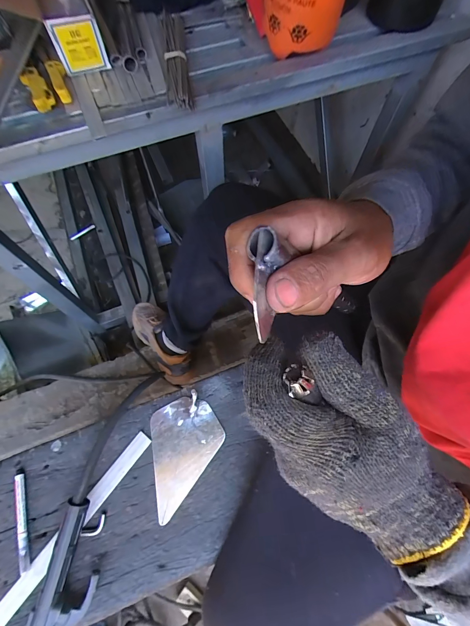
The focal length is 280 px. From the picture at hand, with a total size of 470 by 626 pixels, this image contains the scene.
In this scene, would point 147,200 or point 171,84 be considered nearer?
point 171,84

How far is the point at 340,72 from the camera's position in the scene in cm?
58.0

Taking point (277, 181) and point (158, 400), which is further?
point (277, 181)

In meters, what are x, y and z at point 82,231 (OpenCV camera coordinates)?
(-0.638, -0.338, 1.188)

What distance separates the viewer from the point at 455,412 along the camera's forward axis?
19.5 cm

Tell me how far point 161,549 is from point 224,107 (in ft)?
2.475

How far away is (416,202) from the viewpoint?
21.7 centimetres

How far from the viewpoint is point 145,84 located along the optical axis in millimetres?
512

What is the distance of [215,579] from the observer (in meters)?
0.379

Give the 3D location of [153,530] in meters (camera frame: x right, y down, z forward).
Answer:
(-0.120, 0.320, 0.419)

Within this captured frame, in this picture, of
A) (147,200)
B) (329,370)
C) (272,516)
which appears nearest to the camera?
(329,370)

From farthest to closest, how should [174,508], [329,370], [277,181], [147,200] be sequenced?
[277,181] → [147,200] → [174,508] → [329,370]

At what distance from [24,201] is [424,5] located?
1.078m

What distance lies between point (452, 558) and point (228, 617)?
1.031 feet

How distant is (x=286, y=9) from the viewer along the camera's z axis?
48.0 cm

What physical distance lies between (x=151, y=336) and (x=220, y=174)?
1.435 ft

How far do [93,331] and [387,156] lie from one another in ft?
3.835

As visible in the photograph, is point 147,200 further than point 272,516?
Yes

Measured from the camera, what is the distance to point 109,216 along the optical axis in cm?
122.0

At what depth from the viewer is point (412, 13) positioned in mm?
562

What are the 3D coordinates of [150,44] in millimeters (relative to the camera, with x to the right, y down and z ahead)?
(-158, -503, 533)

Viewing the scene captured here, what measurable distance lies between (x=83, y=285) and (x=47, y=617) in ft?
3.329

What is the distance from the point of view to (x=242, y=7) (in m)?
0.615
